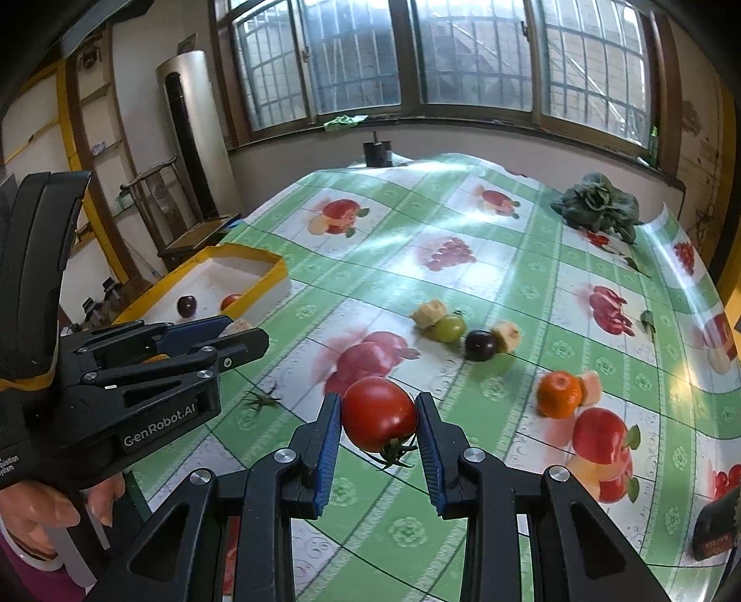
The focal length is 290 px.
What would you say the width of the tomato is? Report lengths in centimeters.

3.2 cm

